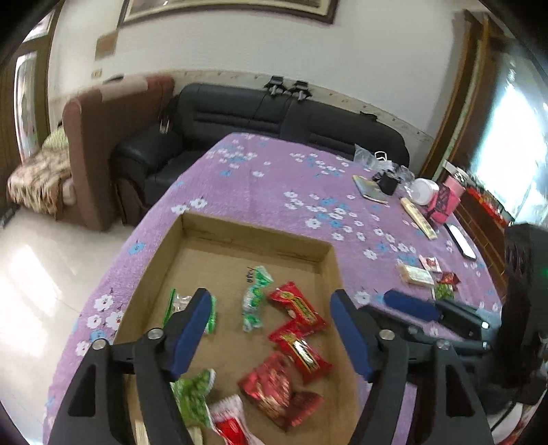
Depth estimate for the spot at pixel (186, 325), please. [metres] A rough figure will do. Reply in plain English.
The camera is 0.08 m from the spot at pixel (186, 325).

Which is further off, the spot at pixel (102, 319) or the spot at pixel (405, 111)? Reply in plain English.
The spot at pixel (405, 111) is deeper.

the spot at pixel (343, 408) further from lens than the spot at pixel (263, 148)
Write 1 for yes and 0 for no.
0

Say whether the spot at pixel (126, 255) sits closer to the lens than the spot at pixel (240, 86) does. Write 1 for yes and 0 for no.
1

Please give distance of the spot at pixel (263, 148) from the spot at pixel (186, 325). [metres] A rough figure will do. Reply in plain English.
About 0.56 m, straight-line.

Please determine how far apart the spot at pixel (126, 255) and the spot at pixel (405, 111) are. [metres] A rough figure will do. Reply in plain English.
Roughly 2.02 m.

